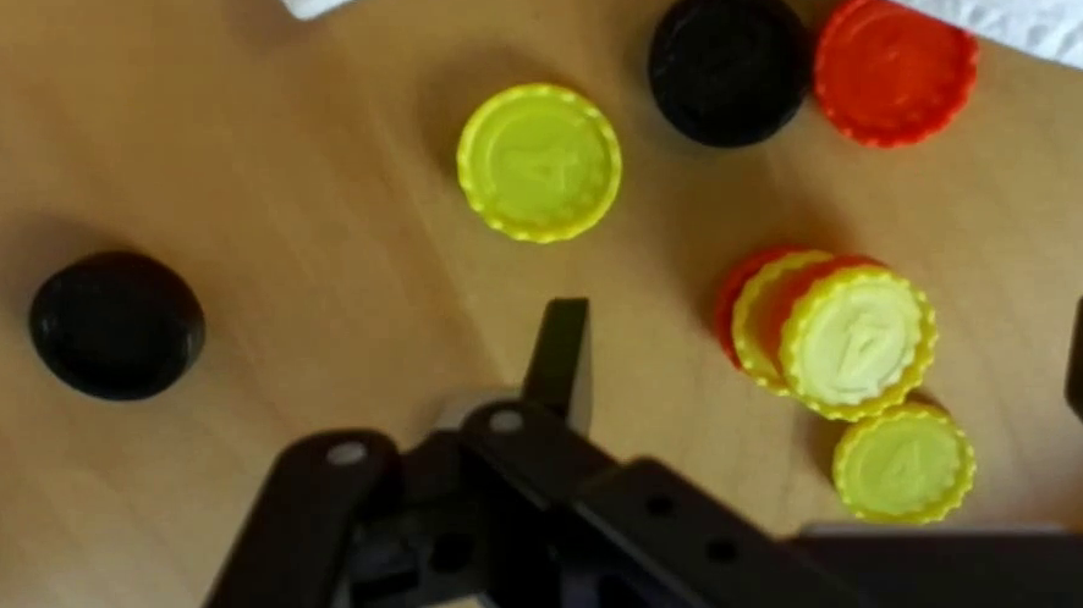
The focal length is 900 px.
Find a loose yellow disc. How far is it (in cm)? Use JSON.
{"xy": [905, 465], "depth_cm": 20.2}
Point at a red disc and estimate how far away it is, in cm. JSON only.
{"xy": [894, 71], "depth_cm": 17.3}
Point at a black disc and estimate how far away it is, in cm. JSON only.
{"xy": [729, 64], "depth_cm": 17.1}
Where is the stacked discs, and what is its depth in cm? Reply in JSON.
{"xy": [858, 340], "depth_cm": 17.3}
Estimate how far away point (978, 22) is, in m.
0.159
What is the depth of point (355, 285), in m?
0.187
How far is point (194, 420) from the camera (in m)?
0.196
